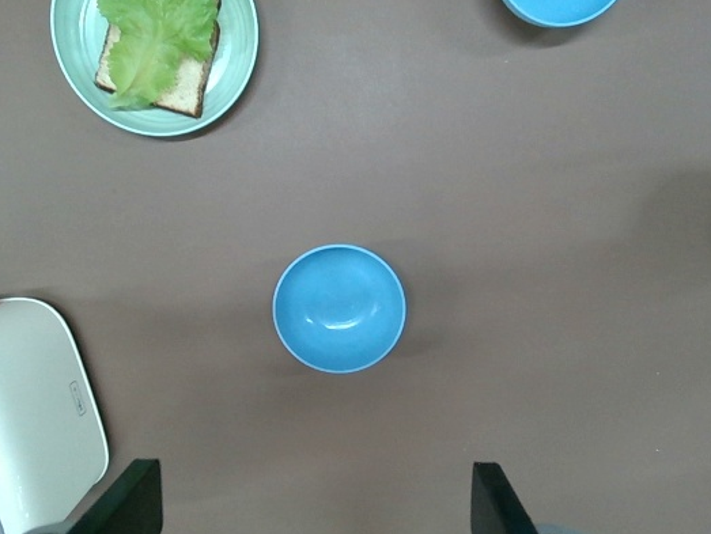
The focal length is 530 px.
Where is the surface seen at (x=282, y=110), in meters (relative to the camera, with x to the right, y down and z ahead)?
(-0.076, -0.163, 0.550)

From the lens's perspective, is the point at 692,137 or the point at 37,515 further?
the point at 692,137

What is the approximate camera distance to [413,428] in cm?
61.5

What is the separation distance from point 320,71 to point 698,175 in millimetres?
424

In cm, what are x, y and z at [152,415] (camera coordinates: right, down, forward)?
(-23.4, 17.1, 60.2)

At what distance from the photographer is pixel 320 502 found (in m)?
0.628

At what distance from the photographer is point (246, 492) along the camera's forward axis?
2.043 ft

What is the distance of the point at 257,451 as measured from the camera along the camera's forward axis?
2.015ft

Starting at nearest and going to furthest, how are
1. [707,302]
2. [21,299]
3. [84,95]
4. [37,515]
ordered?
1. [37,515]
2. [84,95]
3. [21,299]
4. [707,302]

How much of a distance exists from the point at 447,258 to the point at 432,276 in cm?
2.5

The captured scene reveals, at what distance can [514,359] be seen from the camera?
1.982 feet

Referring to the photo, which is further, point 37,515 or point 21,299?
point 21,299

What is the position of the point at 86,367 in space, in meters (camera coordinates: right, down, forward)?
(-0.305, 0.114, 0.590)

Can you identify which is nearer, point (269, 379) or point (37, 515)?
point (37, 515)

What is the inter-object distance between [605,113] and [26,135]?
61.0 cm

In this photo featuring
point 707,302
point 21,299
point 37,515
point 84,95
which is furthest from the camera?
point 707,302

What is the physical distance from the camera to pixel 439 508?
0.634 m

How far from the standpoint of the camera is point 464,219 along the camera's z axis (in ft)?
1.887

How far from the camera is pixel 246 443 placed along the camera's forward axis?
612 mm

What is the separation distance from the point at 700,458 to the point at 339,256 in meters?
0.506

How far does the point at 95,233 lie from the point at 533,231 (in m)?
0.476

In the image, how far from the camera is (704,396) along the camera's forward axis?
2.033 feet

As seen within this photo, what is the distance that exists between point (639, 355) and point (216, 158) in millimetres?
526
